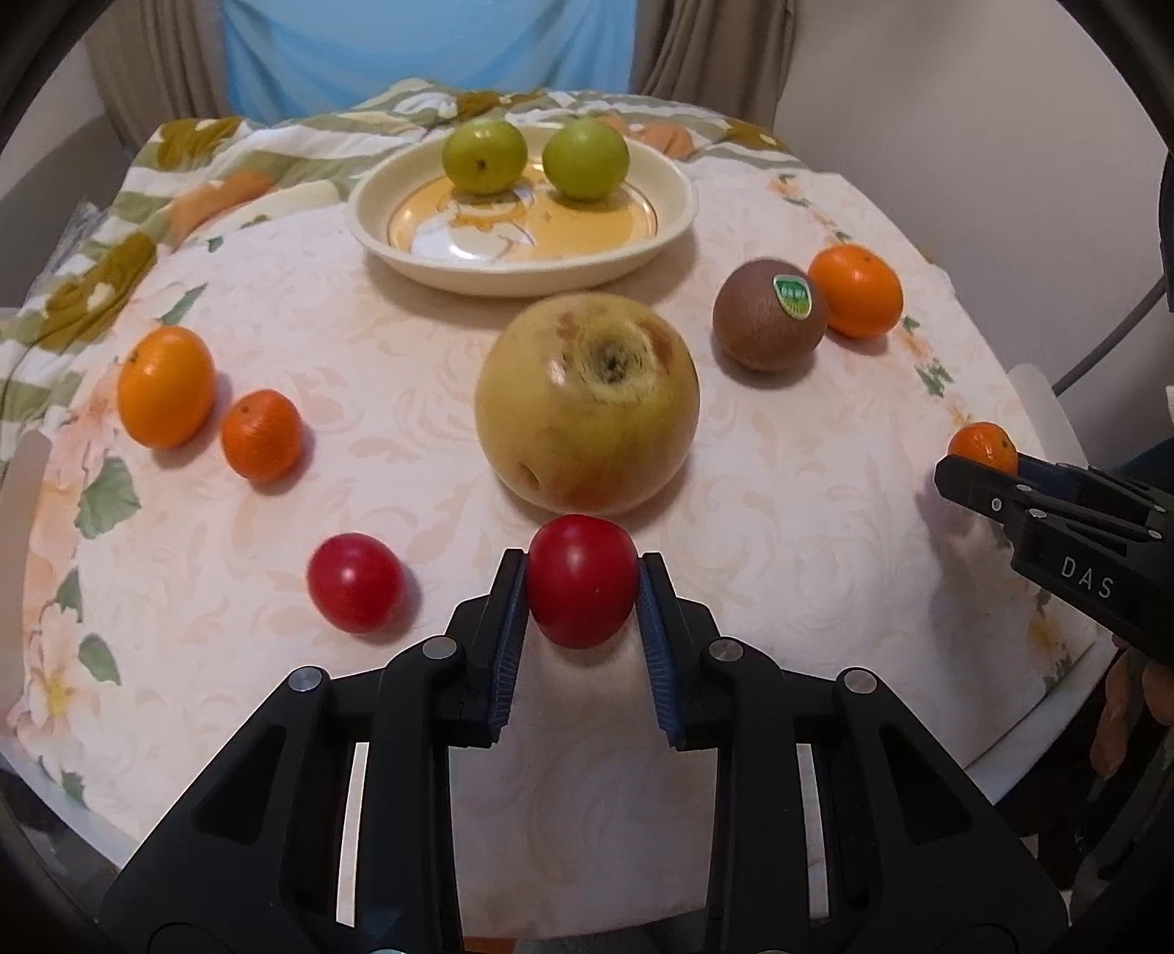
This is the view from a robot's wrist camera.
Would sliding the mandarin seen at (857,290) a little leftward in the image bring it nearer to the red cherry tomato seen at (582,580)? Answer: Yes.
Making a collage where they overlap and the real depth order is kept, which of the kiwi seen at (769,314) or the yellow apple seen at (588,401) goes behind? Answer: The kiwi.
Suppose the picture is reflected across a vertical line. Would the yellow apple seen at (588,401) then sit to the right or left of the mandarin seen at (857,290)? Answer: Right.
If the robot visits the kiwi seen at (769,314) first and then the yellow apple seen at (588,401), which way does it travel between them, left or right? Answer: Left.
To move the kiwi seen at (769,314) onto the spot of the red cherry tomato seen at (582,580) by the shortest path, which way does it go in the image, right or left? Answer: Left.
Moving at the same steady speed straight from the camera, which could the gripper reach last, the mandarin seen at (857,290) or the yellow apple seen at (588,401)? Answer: The mandarin.
